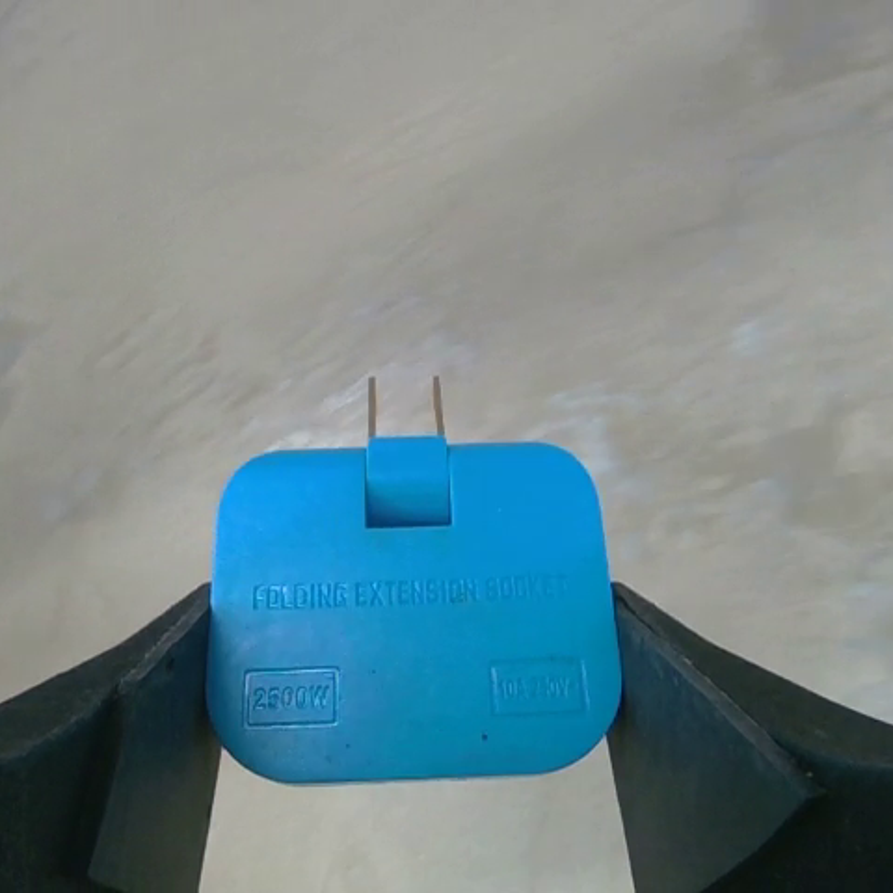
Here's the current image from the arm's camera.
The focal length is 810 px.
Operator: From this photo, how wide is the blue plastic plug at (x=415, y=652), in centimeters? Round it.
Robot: 6 centimetres
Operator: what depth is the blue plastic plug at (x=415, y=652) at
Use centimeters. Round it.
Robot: 13 centimetres
